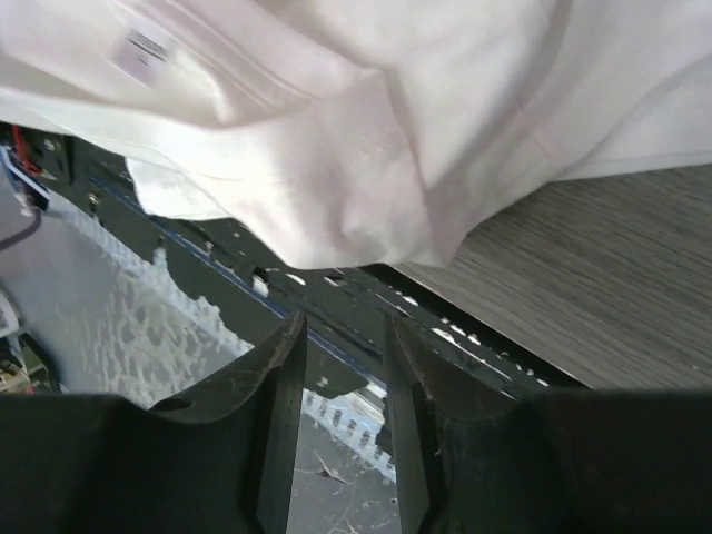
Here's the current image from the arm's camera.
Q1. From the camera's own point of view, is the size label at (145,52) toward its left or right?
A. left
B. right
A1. A

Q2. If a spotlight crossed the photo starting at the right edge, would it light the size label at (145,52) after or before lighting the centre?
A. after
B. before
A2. A

